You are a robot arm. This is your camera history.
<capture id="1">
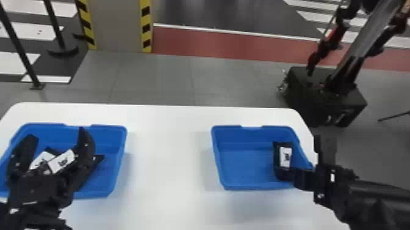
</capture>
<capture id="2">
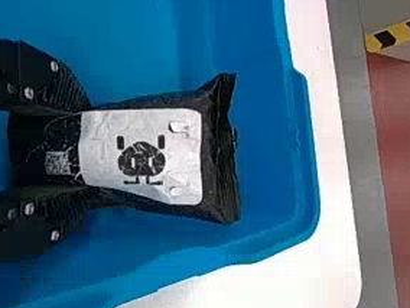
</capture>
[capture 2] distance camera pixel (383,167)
approximately 1.98 metres
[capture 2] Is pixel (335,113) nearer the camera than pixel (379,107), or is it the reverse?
pixel (335,113)
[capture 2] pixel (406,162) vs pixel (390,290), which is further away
pixel (406,162)
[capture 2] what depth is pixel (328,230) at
approximately 0.35 metres
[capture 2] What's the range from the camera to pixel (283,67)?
approximately 0.23 metres
